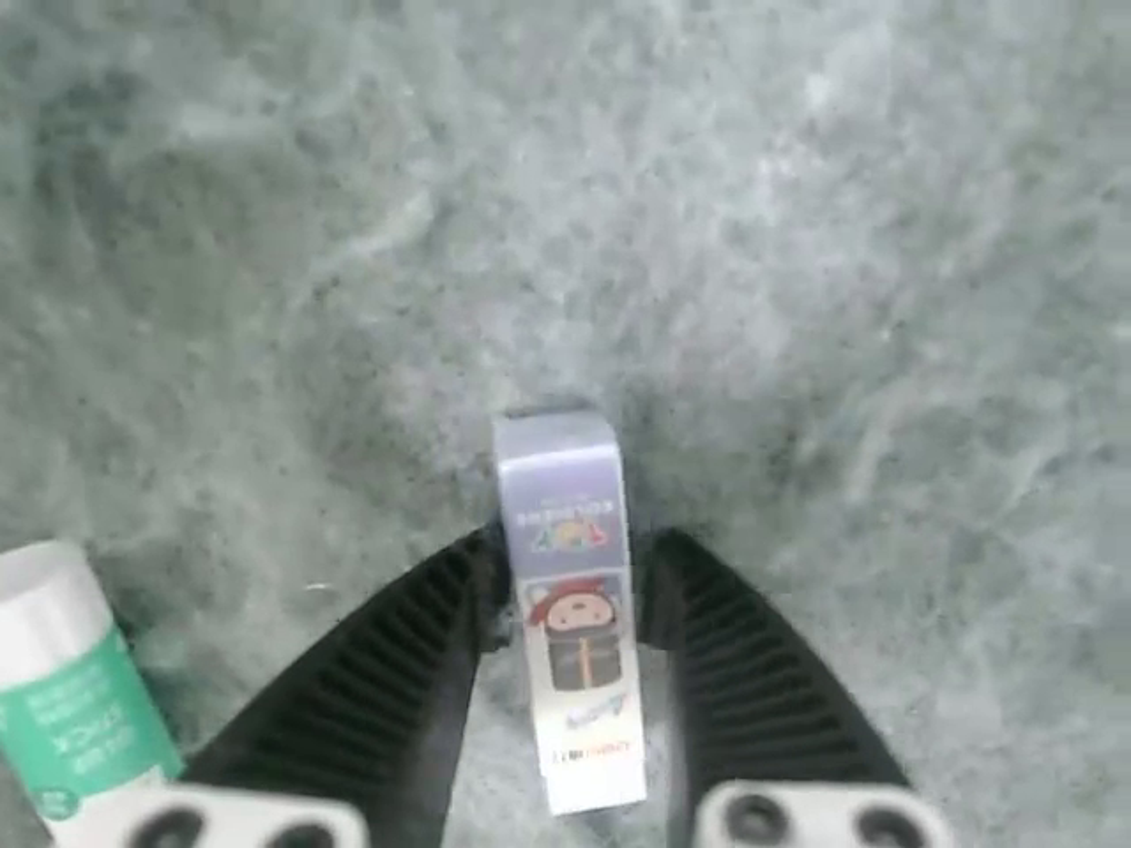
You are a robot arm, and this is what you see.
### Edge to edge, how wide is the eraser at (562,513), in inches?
0.7 in

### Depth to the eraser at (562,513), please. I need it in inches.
4.4 in

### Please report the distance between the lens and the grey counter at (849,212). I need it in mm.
107 mm

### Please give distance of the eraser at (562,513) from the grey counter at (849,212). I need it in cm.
5.6 cm

